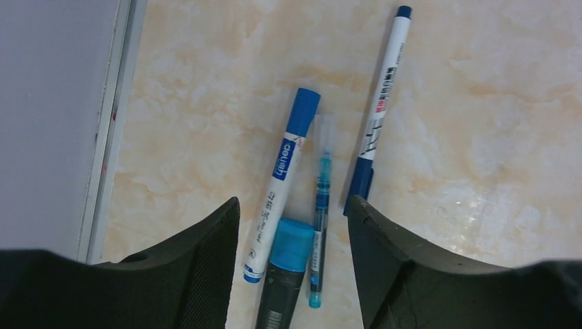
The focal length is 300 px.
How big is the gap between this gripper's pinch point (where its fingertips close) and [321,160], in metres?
0.07

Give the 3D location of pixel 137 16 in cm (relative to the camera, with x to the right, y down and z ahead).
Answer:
(-12.2, -11.5, 22.7)

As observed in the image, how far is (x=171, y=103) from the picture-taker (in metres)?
0.22

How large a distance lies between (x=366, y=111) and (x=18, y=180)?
0.26 m

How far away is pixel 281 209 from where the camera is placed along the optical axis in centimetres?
20.9

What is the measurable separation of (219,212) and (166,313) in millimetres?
59

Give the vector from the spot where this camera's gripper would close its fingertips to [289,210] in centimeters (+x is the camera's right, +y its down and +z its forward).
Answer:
(-0.5, 1.5, 7.0)

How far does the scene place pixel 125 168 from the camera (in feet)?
0.77

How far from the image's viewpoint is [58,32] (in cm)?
21.0

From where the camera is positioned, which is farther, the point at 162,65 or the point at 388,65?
the point at 162,65

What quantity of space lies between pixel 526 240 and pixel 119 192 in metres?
0.30

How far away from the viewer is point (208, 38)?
0.705ft

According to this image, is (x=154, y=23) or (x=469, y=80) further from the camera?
(x=154, y=23)

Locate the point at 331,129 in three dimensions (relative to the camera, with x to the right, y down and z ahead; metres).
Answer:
(0.025, -0.025, 0.209)

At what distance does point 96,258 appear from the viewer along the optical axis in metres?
0.26

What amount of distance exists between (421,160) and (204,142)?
0.16m

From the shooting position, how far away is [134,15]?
0.23 meters

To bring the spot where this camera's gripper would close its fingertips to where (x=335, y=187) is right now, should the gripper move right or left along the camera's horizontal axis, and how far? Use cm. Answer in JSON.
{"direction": "right", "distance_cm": 2.8}

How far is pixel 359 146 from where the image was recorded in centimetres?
20.8

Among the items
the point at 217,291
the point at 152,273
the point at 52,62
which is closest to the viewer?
the point at 152,273

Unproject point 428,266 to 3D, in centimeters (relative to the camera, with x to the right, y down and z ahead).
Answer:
(3.0, 2.3, 6.6)

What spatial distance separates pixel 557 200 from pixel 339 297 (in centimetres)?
16.2

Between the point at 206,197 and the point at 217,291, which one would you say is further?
the point at 206,197

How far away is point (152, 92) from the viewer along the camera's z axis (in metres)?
0.23

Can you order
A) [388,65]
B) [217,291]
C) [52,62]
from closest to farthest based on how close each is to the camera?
[217,291], [388,65], [52,62]

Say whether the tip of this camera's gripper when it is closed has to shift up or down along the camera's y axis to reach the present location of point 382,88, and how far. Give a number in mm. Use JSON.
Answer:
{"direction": "up", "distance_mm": 69}

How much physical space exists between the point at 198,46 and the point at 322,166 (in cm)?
12.6
